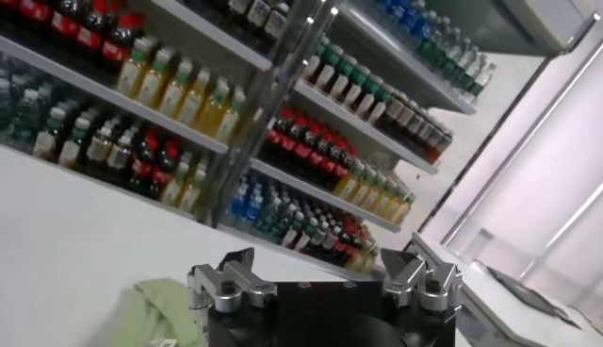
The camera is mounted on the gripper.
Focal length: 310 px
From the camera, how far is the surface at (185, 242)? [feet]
About 1.5ft from the camera.

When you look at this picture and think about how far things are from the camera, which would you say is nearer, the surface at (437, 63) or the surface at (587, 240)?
The surface at (437, 63), by the look of it.

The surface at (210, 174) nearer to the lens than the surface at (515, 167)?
Yep.

